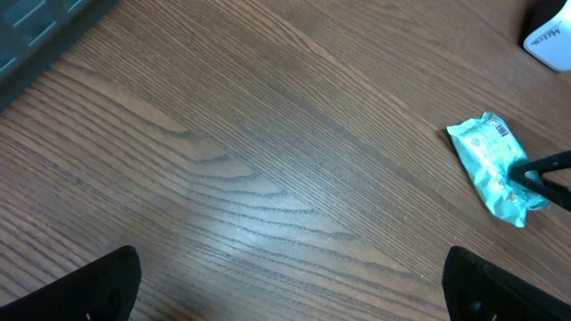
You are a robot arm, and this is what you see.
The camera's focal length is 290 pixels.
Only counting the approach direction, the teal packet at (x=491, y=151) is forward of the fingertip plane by twenty-two centimetres.
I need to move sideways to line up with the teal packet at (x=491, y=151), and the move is twenty-three centimetres to the right.
